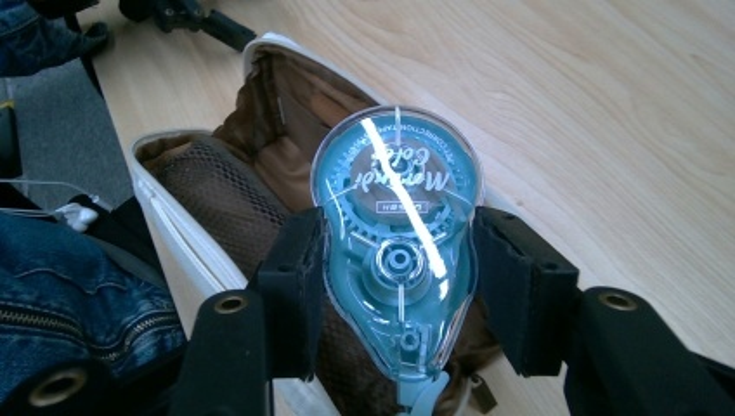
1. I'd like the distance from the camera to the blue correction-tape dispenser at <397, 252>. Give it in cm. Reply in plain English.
The scene depth at the blue correction-tape dispenser at <397, 252> is 9.6 cm.
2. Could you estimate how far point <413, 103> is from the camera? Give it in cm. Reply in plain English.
The depth of point <413, 103> is 29.5 cm.
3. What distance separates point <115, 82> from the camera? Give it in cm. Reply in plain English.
Point <115, 82> has a depth from the camera of 33.9 cm.
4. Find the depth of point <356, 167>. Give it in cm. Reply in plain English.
The camera is separated from point <356, 167> by 10.6 cm.
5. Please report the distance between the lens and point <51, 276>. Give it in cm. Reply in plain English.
In this image, the depth of point <51, 276> is roughly 24.8 cm.
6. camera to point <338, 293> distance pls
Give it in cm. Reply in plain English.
In camera coordinates, point <338, 293> has a depth of 9.8 cm.
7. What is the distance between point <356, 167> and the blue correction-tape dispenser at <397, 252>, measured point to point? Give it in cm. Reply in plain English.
The distance separating point <356, 167> and the blue correction-tape dispenser at <397, 252> is roughly 2.7 cm.
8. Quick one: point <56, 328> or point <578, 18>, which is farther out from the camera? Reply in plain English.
Seen from the camera, of point <578, 18> and point <56, 328> the further one is point <578, 18>.
